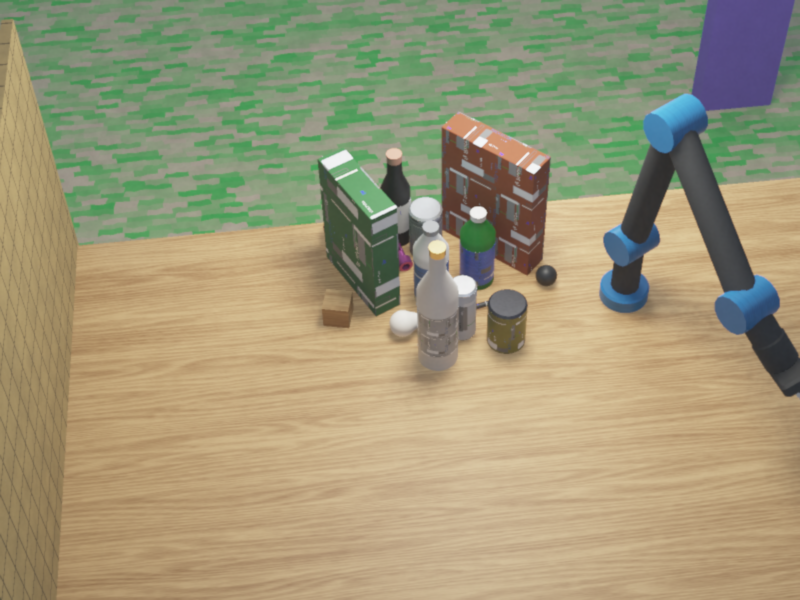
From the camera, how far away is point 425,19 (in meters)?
4.79

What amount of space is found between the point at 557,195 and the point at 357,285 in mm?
1620

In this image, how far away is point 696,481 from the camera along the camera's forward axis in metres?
2.45

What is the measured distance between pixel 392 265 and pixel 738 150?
2042 millimetres

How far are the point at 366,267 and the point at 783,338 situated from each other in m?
0.78

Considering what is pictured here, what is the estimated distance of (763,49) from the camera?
14.024 ft

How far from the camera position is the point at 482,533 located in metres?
2.39

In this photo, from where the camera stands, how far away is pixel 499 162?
2599 millimetres

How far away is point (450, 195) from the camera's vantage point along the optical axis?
276.3 centimetres

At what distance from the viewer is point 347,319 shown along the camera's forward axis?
2674mm

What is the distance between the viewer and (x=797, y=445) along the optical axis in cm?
249.3

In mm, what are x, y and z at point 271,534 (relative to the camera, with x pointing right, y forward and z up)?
(-221, 2399, -403)

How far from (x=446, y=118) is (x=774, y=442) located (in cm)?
219.0

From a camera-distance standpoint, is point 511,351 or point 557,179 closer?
point 511,351

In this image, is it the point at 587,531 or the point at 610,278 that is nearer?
the point at 587,531

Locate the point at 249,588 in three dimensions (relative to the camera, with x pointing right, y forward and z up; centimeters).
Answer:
(-25.1, 233.3, -48.2)

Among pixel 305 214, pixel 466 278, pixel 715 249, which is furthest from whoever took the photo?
pixel 305 214
